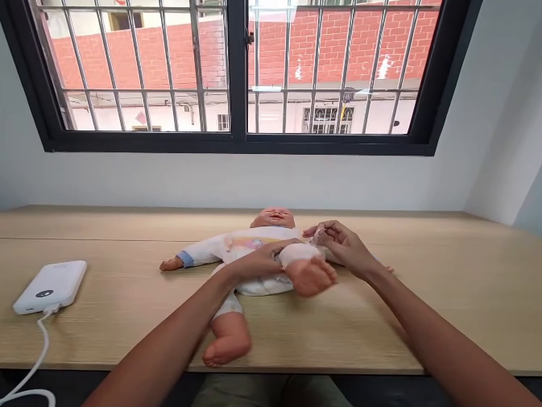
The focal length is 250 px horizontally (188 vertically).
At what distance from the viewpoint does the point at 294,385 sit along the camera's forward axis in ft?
1.326

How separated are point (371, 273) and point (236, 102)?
0.844 metres

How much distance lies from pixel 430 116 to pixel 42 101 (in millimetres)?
1365

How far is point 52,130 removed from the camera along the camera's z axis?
36.50 inches

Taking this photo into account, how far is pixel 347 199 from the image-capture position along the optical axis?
155.1cm

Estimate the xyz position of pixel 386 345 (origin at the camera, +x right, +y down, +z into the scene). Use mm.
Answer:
(149, 244, 319)

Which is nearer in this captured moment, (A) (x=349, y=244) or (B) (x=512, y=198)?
(A) (x=349, y=244)

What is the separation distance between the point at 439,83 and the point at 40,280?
129.0cm

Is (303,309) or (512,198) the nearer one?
(303,309)

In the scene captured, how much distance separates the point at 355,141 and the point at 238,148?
45.6 cm

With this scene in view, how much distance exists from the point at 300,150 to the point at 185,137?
439 millimetres

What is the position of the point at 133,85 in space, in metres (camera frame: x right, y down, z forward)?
(-2.316, -2.613, 4.373)

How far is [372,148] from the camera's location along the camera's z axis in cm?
103.0

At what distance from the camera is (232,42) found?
0.833 meters

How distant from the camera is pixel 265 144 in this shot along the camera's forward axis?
3.187 ft

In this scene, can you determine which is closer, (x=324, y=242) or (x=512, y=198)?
(x=324, y=242)

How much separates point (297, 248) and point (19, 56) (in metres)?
1.174

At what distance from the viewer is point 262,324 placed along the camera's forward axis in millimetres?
347

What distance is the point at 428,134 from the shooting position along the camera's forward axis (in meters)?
0.968

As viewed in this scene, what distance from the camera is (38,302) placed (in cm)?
36.2

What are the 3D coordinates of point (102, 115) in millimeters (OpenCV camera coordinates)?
(-3857, -2645, 5879)
